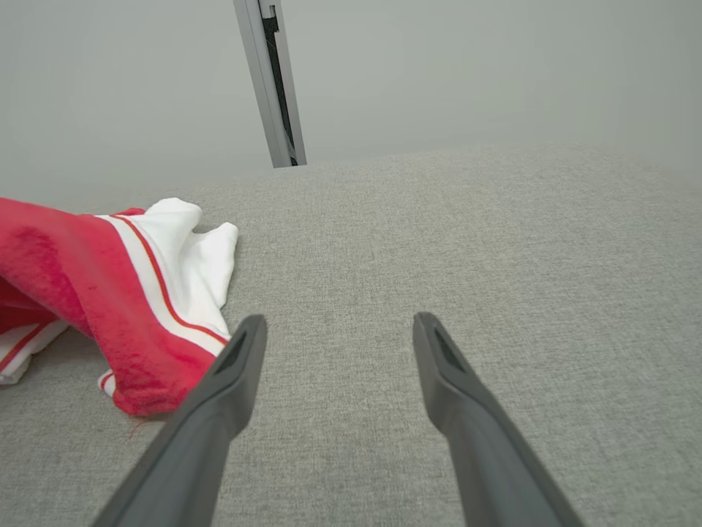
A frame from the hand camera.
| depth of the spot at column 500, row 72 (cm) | 58.6 |
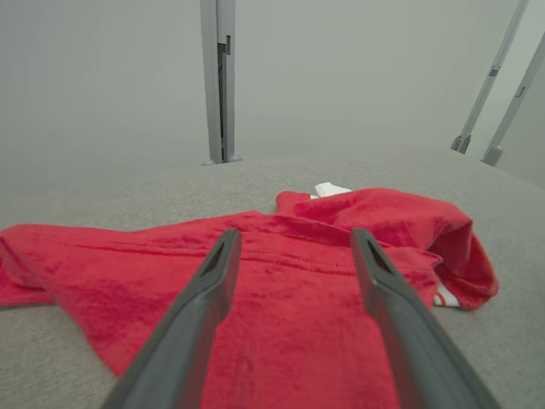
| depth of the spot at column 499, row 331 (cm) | 19.2 |
